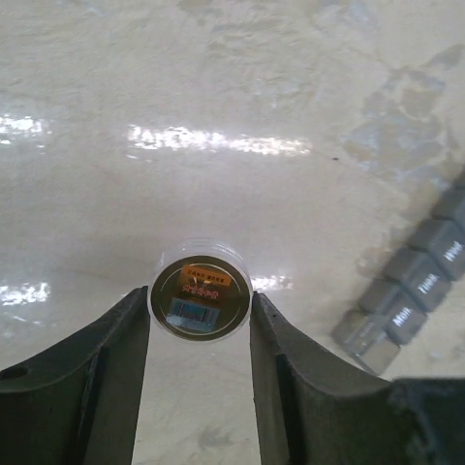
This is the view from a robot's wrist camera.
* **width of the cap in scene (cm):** 3.6
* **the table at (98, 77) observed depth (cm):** 19.5
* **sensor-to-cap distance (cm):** 13.9
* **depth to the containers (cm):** 25.1
